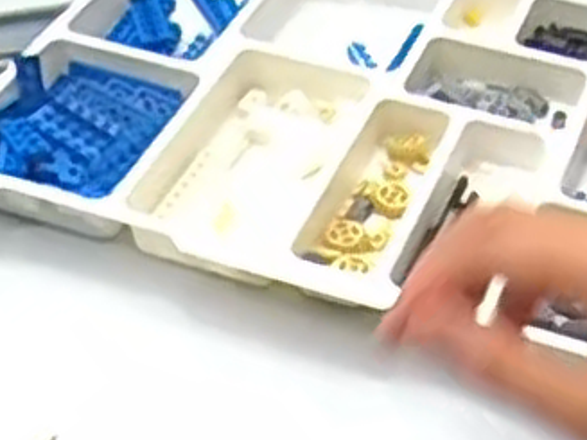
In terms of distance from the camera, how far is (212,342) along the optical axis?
51.7cm

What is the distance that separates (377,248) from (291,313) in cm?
5.0

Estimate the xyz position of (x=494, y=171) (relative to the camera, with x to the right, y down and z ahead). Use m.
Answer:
(0.097, -0.024, 0.571)

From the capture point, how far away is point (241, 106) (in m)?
0.613

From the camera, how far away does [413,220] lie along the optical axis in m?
0.543

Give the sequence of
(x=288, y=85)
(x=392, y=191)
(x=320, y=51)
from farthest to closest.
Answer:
(x=320, y=51)
(x=288, y=85)
(x=392, y=191)

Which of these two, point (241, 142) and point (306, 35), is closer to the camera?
point (241, 142)

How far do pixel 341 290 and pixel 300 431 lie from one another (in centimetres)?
6.2

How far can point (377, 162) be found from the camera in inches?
22.93

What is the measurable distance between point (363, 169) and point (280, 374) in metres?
0.128

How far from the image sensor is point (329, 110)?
0.601 meters

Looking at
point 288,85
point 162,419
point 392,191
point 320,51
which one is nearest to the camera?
point 162,419

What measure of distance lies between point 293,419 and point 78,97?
0.213 metres

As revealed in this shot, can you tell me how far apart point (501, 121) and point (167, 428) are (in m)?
0.221

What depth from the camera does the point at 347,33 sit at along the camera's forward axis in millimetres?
677

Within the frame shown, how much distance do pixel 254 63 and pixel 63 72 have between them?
97mm

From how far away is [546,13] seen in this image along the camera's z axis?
65.0cm

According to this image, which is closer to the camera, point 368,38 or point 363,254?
point 363,254

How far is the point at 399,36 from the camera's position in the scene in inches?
26.01

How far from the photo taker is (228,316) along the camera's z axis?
1.720ft

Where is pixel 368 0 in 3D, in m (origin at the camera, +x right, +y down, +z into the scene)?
(0.043, -0.125, 0.682)

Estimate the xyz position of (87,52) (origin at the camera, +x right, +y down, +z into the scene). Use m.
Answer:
(-0.105, -0.085, 0.620)

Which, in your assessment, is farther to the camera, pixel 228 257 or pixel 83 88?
pixel 83 88
